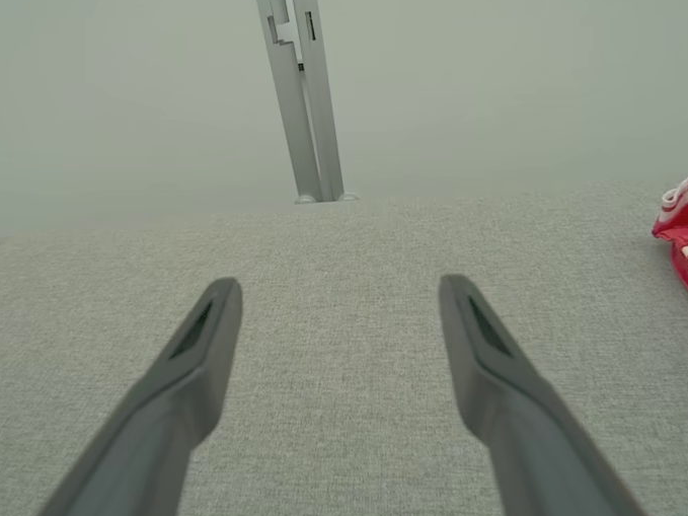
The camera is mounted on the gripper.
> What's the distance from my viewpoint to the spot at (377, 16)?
approx. 64 cm
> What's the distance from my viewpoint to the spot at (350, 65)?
approx. 68 cm
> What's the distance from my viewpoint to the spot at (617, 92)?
approx. 66 cm
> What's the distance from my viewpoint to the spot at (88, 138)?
approx. 78 cm
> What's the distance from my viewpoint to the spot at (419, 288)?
approx. 32 cm
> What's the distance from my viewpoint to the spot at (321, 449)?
approx. 23 cm
